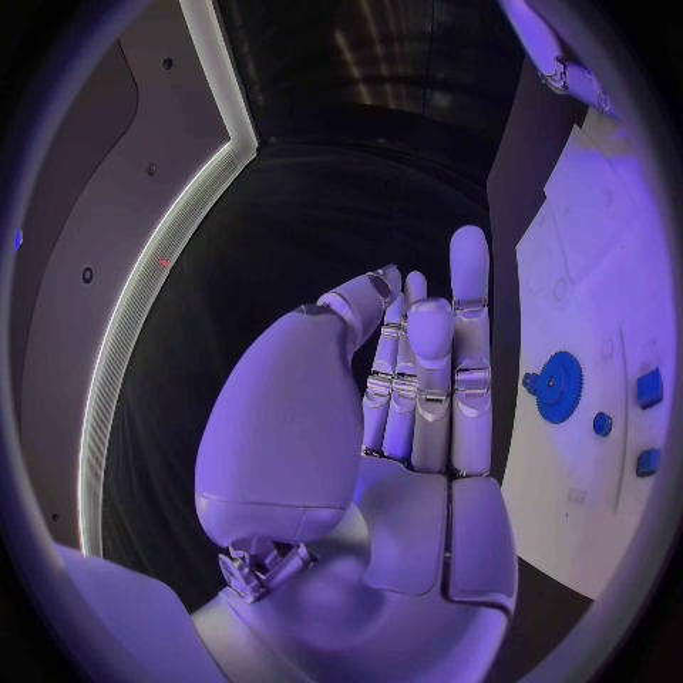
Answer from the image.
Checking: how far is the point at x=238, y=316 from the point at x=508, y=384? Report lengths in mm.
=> 841 millimeters.
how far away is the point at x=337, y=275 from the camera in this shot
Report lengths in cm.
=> 68.3 centimeters.
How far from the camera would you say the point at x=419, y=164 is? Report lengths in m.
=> 0.814 meters.
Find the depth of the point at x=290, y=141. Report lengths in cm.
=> 105.6 centimeters.
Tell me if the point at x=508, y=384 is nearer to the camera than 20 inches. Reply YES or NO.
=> YES.
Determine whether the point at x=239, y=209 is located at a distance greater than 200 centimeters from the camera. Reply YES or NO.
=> NO.
